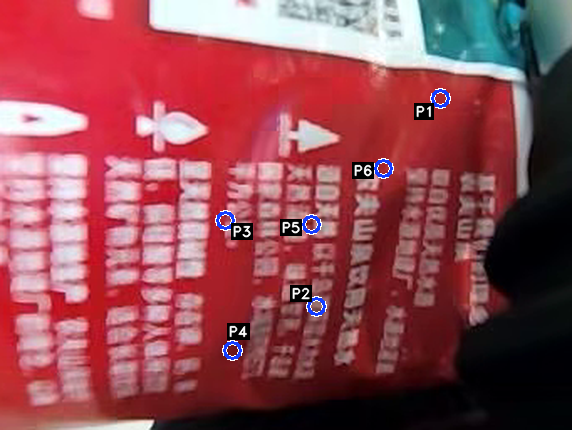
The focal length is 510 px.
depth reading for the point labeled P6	65mm
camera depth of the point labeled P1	65mm
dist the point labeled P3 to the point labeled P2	16mm
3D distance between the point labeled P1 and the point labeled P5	24mm
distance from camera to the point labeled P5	63mm
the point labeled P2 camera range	66mm
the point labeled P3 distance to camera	62mm
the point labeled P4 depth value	66mm
